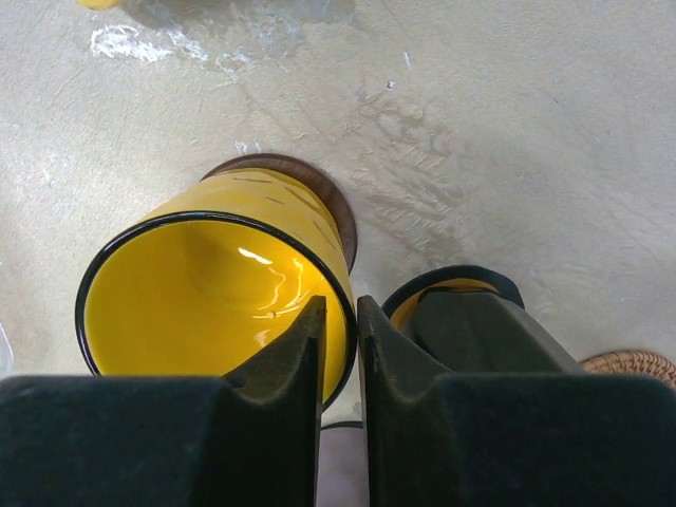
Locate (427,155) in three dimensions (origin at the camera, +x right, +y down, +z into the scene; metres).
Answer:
(0.040, -0.051, 0.204)

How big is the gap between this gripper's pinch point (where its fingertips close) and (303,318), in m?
0.033

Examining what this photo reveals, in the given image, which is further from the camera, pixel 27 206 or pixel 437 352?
pixel 27 206

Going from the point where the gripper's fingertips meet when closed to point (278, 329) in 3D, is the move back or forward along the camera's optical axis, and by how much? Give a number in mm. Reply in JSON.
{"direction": "forward", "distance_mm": 60}

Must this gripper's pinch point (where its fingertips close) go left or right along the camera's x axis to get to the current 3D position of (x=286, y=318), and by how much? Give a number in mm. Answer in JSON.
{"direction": "left", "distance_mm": 29}

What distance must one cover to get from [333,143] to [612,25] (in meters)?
0.136

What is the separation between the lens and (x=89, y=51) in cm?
18.1

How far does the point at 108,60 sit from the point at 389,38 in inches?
4.94

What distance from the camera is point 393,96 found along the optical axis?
193 millimetres

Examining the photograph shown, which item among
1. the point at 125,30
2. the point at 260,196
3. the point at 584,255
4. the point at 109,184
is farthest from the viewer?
the point at 584,255

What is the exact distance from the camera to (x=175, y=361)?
0.162 metres

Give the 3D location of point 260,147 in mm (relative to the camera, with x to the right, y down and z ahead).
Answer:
(-41, -54, 200)

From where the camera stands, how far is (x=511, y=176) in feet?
0.689

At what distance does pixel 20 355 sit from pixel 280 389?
9.86 inches

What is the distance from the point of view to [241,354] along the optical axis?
0.622 ft

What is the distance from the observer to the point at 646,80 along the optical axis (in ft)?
0.637

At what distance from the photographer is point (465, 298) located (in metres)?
0.193

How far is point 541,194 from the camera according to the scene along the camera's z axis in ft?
0.703

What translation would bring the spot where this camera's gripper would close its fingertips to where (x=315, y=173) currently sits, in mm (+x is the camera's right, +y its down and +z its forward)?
(-13, -57, 51)

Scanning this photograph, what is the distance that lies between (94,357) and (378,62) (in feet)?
0.534

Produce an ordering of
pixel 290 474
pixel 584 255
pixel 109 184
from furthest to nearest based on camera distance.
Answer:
1. pixel 584 255
2. pixel 109 184
3. pixel 290 474

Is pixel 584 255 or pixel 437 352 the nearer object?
pixel 437 352

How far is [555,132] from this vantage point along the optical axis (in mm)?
202

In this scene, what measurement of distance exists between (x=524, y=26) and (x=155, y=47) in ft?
0.538

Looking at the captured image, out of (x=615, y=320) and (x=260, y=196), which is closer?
(x=260, y=196)

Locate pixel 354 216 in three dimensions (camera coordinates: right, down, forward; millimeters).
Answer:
(5, -22, 214)

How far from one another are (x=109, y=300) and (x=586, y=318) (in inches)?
9.78
